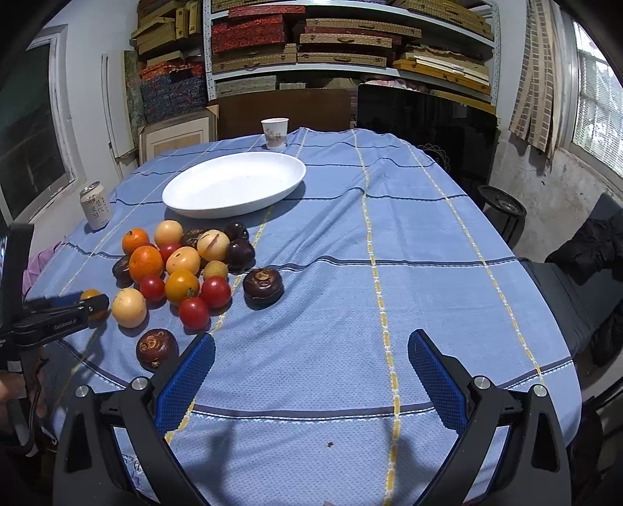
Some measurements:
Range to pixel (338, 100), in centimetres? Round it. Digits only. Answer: 118
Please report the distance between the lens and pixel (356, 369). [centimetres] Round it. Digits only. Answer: 17
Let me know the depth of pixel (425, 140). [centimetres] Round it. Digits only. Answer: 121
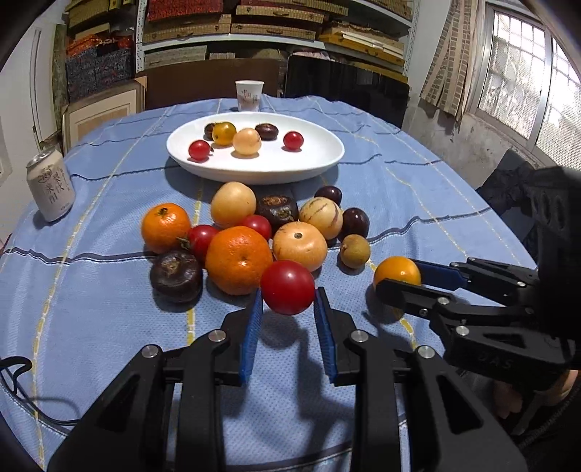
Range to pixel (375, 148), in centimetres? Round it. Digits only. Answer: 37
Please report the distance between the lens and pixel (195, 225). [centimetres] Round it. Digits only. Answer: 20
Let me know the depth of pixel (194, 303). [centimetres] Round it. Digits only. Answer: 15
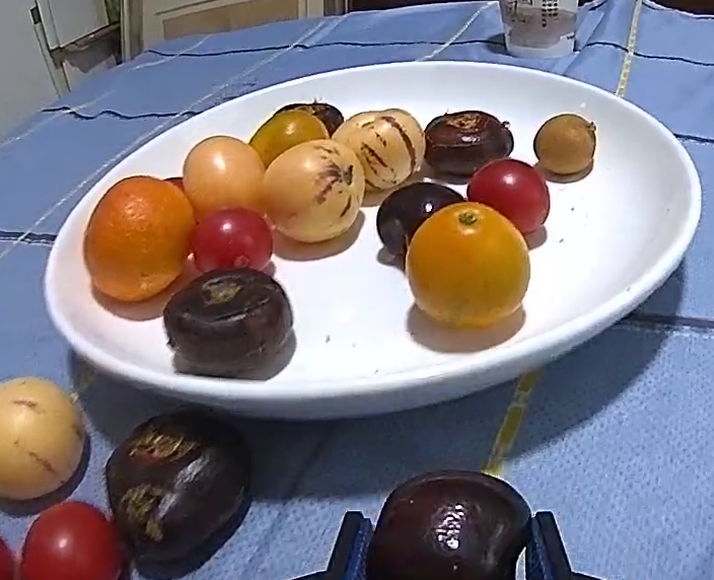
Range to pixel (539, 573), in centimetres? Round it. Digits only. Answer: 9
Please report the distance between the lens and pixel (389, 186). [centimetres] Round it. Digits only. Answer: 27
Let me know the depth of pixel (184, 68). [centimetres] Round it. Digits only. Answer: 59
